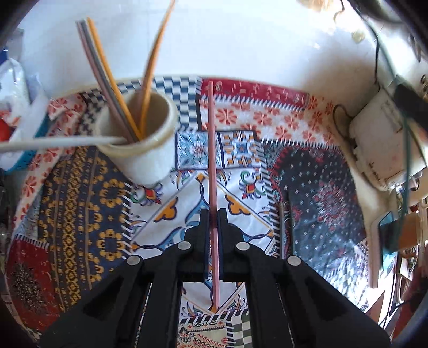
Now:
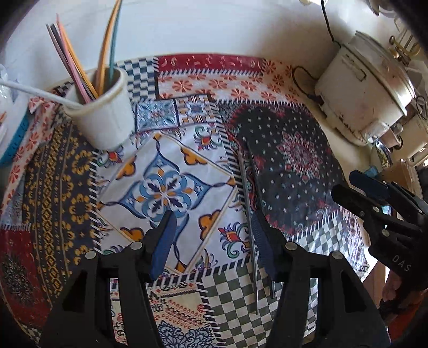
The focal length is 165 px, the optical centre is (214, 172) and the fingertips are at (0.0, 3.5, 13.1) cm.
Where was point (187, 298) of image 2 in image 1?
[214, 333]
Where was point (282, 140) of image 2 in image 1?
[318, 189]
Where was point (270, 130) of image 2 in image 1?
[309, 178]
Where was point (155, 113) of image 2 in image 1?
[197, 147]
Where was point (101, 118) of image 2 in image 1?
[144, 160]
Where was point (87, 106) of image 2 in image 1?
[129, 148]
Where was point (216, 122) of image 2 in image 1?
[261, 167]
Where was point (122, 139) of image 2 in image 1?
[161, 176]
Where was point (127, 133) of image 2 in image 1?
[167, 170]
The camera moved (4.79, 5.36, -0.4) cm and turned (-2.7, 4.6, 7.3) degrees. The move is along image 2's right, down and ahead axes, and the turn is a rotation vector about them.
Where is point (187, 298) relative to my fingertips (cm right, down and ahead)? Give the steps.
Same point in image 1: (214, 333)
Lens distortion: too large to triangulate
Estimated depth ≈ 15.1 cm
Right of the camera ≈ -3.2 cm
Down from the camera ≈ 15.0 cm
From the fingertips = (right, down, depth) − fingertips = (-3.2, 15.0, 15.1) − (0.0, 3.5, 13.1) = (-3.2, 11.5, 2.0) cm
Between the fingers? no
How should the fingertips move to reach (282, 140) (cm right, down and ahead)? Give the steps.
Same point in image 1: (318, 189)
Lens distortion: too large to triangulate
Estimated depth ≈ 27.6 cm
Right of the camera ≈ 12.2 cm
Down from the camera ≈ -5.8 cm
From the fingertips = (right, down, depth) − fingertips = (12.2, -5.8, 27.6) − (0.0, 3.5, 13.1) = (12.2, -9.3, 14.5) cm
Between the fingers? no
